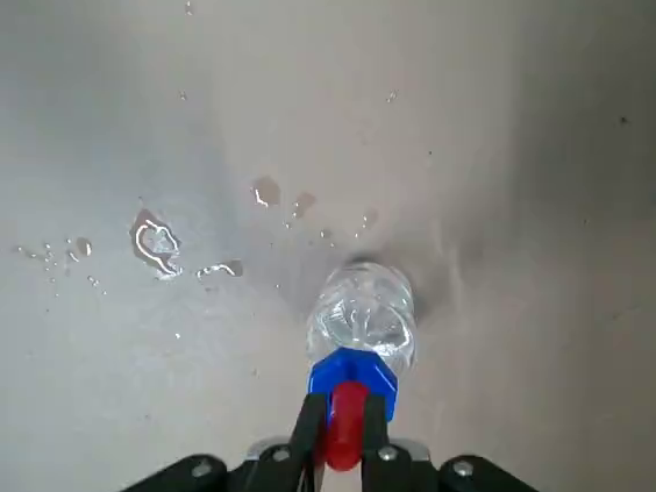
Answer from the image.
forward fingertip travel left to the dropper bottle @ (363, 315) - 6.3 centimetres
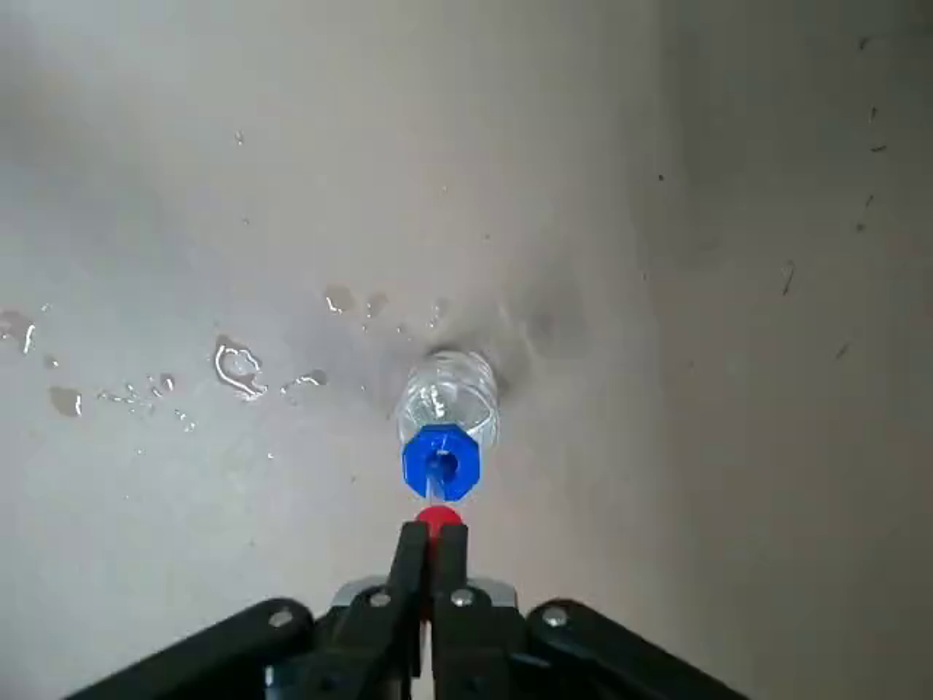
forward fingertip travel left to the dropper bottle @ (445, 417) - 11.9 centimetres
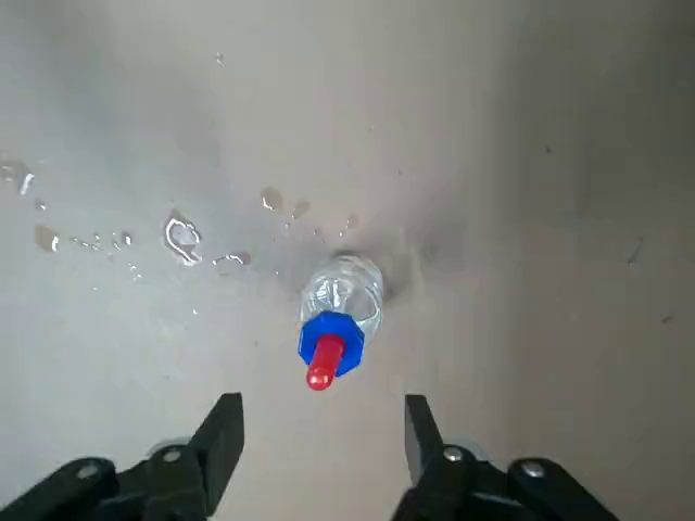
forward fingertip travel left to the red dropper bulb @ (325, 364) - 4.7 centimetres
